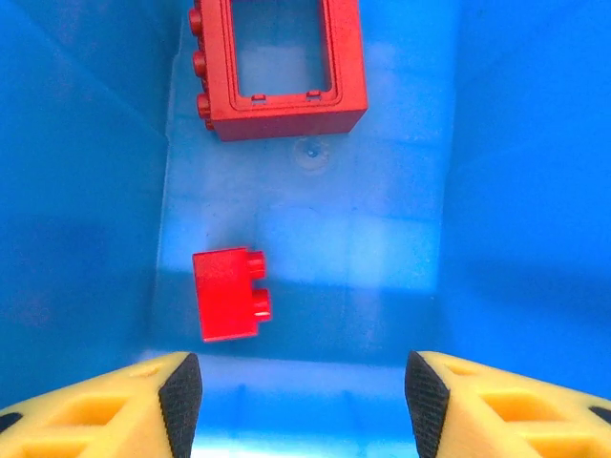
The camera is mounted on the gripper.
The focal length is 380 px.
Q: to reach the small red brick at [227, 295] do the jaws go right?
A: no
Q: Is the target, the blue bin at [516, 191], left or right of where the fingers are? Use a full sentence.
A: Relative to my fingers, the blue bin at [516, 191] is on my right.
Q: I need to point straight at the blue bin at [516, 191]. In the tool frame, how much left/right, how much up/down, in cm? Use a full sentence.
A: Aligning the claw with the blue bin at [516, 191] in the gripper's frame takes 7.1 centimeters right and 3.0 centimeters up.
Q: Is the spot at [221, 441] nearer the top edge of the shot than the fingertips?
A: No.
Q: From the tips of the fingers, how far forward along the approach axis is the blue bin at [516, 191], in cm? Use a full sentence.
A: To be level with the blue bin at [516, 191], the gripper must still advance 4.8 centimeters.
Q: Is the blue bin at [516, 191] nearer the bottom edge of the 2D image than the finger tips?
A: No.
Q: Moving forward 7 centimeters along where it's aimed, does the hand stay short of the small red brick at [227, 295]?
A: no
